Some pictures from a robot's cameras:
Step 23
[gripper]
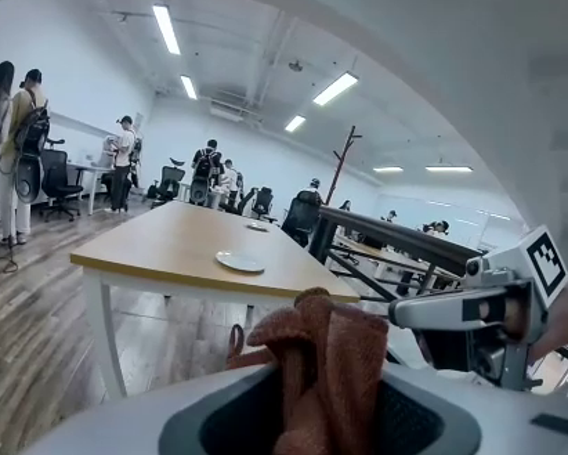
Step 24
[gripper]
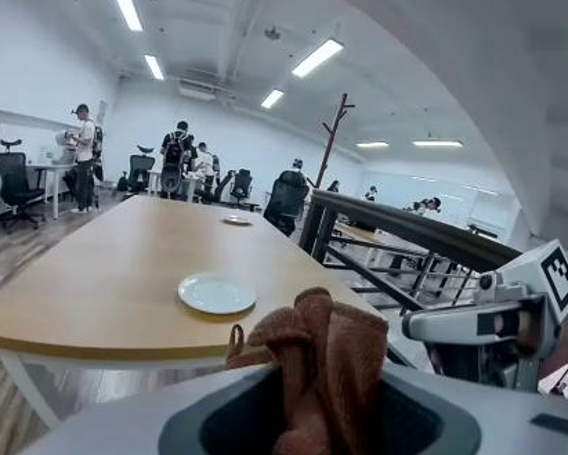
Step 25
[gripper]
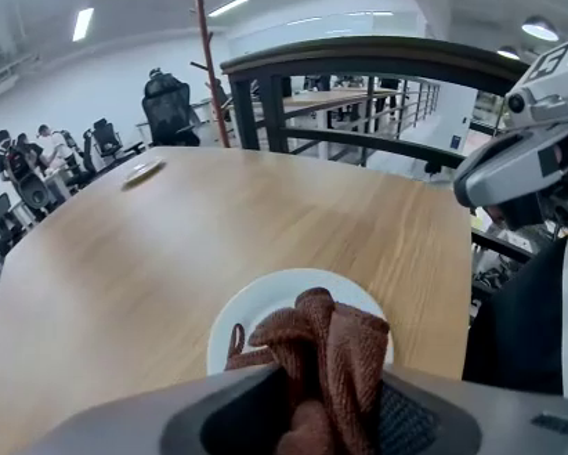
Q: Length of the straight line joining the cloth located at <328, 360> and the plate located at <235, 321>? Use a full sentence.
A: The distance of the cloth located at <328, 360> from the plate located at <235, 321> is about 0.14 metres.
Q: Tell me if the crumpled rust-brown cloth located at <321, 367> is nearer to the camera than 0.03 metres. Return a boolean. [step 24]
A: False
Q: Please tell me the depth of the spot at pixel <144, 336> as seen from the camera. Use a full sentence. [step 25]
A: From where the picture was taken, the spot at pixel <144, 336> is about 0.20 metres away.
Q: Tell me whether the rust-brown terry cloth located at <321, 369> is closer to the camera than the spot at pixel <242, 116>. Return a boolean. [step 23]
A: True
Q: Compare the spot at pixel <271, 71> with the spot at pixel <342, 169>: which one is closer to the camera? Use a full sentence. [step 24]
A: Looking at the spot at pixel <271, 71> and the spot at pixel <342, 169>, the camera sits closer to the spot at pixel <271, 71>.
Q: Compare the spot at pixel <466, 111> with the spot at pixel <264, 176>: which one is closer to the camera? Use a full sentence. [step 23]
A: Out of the spot at pixel <466, 111> and the spot at pixel <264, 176>, closest to the camera is the spot at pixel <466, 111>.
